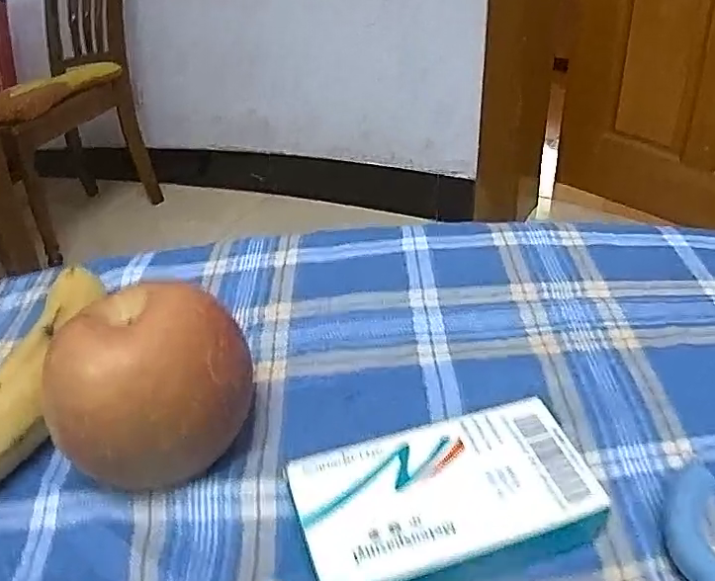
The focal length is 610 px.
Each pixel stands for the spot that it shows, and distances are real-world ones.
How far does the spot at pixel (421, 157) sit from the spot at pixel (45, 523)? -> 134.4 centimeters
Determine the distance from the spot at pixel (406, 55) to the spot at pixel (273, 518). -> 129.5 centimeters
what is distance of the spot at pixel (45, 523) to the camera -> 18.7 centimeters
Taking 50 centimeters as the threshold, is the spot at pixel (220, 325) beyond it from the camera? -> no
